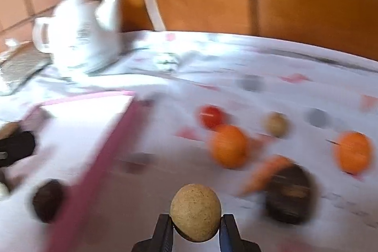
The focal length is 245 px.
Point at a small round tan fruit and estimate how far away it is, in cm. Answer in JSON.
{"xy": [195, 212], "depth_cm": 11.1}
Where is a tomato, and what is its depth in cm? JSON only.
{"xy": [212, 115], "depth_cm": 26.0}
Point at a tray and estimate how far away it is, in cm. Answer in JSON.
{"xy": [105, 165], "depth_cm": 24.1}
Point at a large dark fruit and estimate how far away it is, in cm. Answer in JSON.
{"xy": [290, 192], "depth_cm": 17.6}
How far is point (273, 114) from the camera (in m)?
0.250
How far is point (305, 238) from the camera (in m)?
0.169
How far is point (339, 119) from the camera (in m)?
0.262
